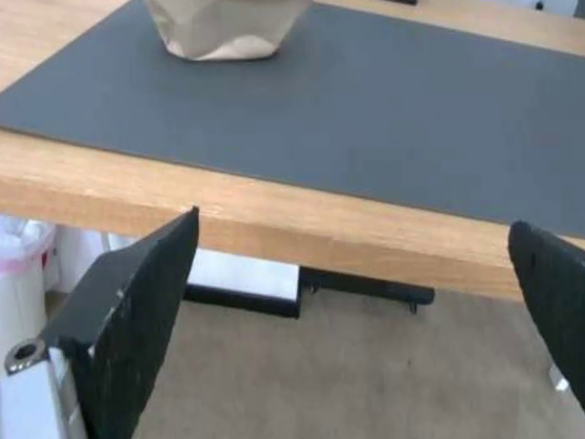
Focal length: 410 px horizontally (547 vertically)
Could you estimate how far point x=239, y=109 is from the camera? 33.6 centimetres
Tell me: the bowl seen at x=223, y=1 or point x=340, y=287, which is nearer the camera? the bowl seen at x=223, y=1
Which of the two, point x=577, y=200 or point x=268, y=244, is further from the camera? point x=577, y=200
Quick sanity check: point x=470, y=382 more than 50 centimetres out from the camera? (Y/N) Y
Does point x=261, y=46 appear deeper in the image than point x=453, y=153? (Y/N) Y
